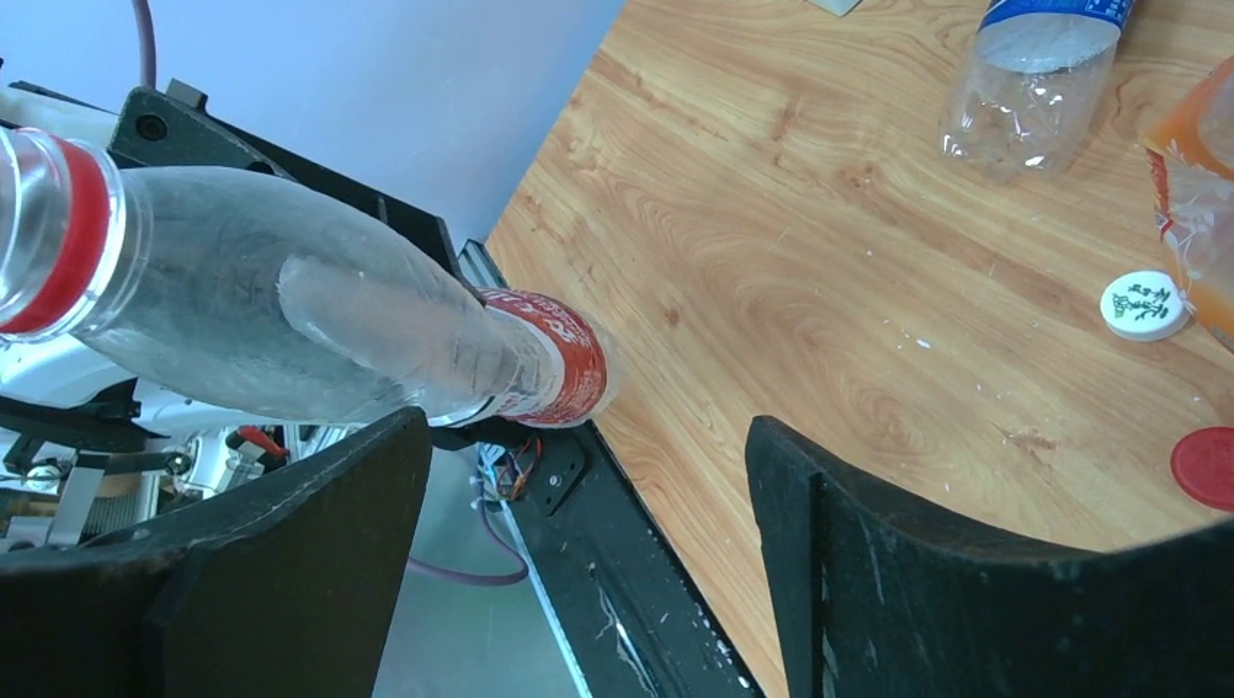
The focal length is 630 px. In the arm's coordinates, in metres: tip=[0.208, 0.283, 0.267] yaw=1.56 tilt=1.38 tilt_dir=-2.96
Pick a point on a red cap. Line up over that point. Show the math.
Red cap: pixel (1201, 458)
Going straight down, the gripper lands at: (964, 526)
Gap right in the picture ≈ 0.095 m
Gap up in the picture ≈ 0.015 m
Picture right, in the arm's axes = (cos(yaw), sin(yaw)) = (cos(1.56), sin(1.56)) = (0.011, 1.000)
Picture up, in the arm's axes = (-sin(yaw), cos(yaw)) = (-1.000, 0.011)
Move = gap right × picture right + gap up × picture up = 0.095 × (0.011, 1.000) + 0.015 × (-1.000, 0.011) = (-0.014, 0.095) m
New position = tip + move = (0.208, 0.283) + (-0.014, 0.095) = (0.194, 0.378) m
Distance to move = √((-0.014)² + 0.095²) = 0.096 m
Lined up before the move (within 0.02 m)? 0.096 ≥ 0.02, so no
